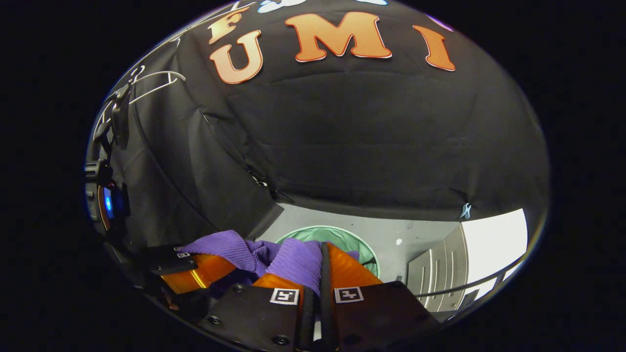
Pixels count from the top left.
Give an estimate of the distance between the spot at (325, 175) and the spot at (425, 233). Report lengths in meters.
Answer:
0.776 meters
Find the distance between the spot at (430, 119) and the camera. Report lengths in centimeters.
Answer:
47.4 centimeters
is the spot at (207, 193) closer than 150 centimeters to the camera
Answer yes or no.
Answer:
Yes
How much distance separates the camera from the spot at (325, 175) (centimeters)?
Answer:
87.6 centimeters
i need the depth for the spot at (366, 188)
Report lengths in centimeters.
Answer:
86.2 centimeters
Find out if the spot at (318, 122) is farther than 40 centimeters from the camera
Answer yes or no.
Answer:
Yes
